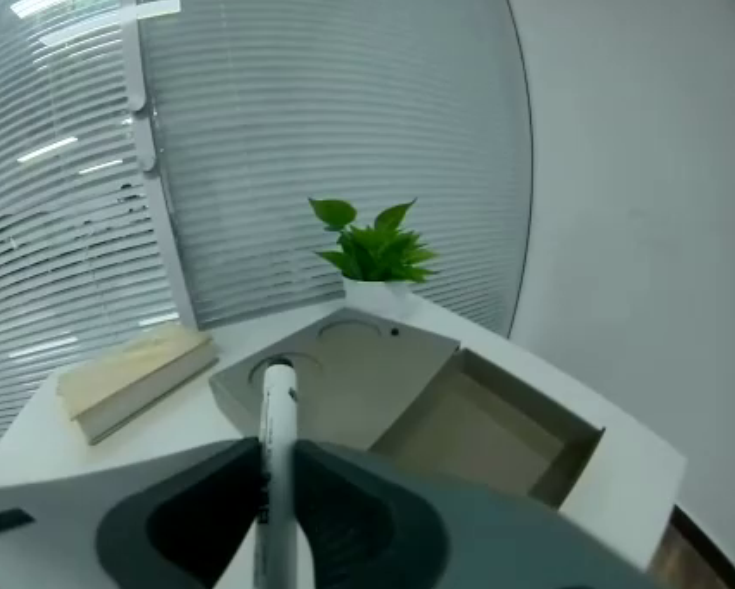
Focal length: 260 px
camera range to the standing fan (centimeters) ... Not in view.
